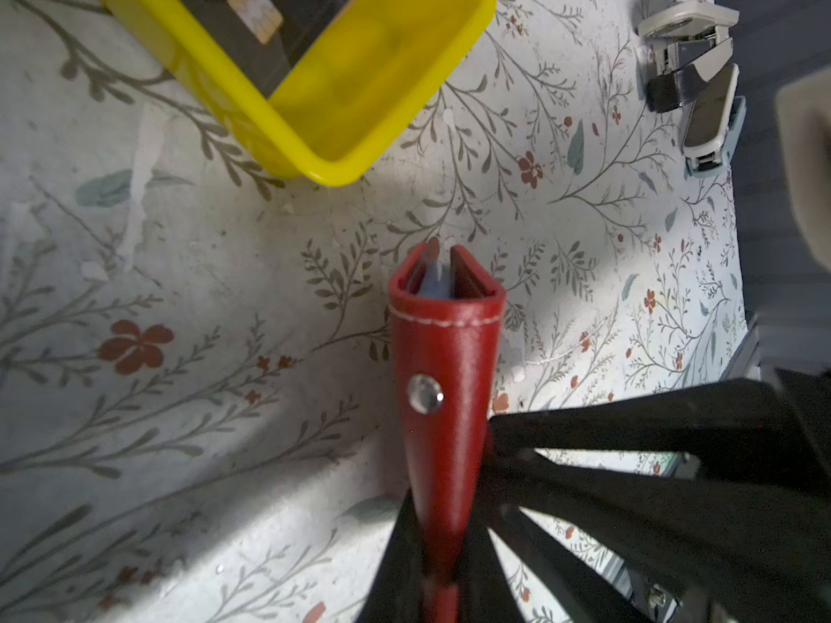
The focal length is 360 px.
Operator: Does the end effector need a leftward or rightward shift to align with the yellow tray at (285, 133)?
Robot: left
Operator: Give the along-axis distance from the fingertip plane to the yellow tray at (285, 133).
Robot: about 2.2cm
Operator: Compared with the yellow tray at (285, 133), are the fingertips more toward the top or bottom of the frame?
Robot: bottom
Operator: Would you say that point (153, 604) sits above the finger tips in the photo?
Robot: no
